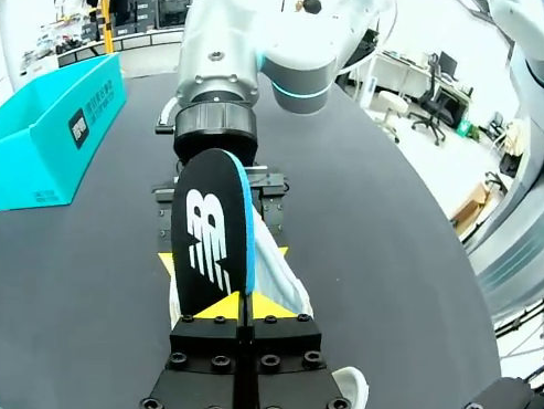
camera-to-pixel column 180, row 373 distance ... 2 inches.
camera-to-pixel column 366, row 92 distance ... 98 inches.
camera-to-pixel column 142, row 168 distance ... 13 inches.
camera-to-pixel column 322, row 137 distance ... 18 inches.
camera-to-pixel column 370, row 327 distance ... 9 inches.
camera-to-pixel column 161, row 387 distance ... 2 inches.
